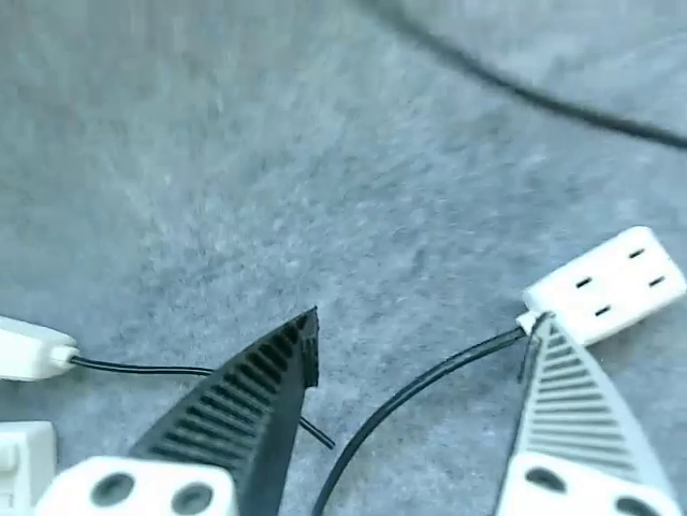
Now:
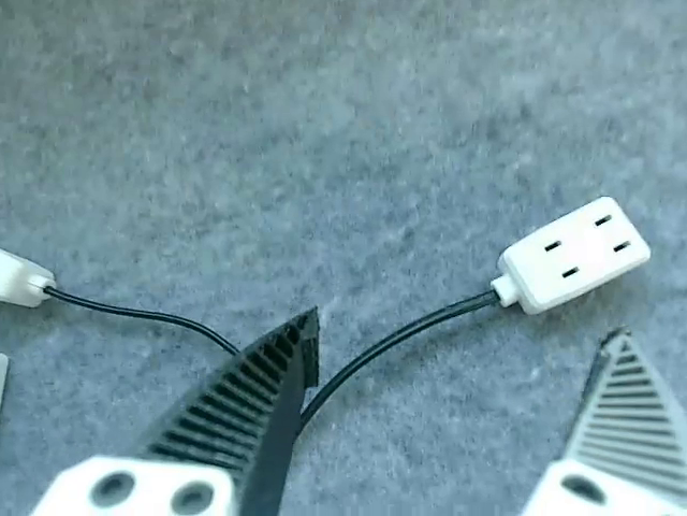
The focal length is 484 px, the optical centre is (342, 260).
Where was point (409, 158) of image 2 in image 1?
[410, 169]
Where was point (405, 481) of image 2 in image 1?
[449, 497]
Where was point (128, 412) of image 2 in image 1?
hidden
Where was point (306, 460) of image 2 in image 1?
[352, 488]
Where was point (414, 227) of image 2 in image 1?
[424, 245]
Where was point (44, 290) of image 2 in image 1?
[70, 362]
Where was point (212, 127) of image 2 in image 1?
[195, 161]
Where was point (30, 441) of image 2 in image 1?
hidden
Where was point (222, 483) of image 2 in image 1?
on the gripper
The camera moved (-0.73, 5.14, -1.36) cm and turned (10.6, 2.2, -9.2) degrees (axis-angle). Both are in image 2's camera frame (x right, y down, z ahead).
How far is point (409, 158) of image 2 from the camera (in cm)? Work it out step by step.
Same point in image 1: (410, 169)
Lens distortion: small
Corrected for the turn = (410, 169) rotated by (-10.6, -2.2, 9.2) degrees = (397, 270)
Disparity in y = 270 - 158 = 112 px
Pixels from centre = 270 - 260 = 10 px
Depth = (focal length × move down - pixels from centre × move ahead) / disparity = (484 × 5.14 - 10 × (-1.36)) / 112 = (2487.76 - (-13.6)) / 112 = 2501.36 / 112 = 22.3 cm
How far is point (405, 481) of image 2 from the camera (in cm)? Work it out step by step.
Same point in image 1: (449, 497)
Lens distortion: small
Corrected for the turn = (449, 497) rotated by (-10.6, -2.2, 9.2) degrees = (390, 633)
Disparity in y = 633 - 481 = 152 px
Pixels from centre = 633 - 260 = 373 px
Depth = (focal length × move down - pixels from centre × move ahead) / disparity = (484 × 5.14 - 373 × (-1.36)) / 152 = (2487.76 - (-507.28)) / 152 = 2995.04 / 152 = 19.7 cm
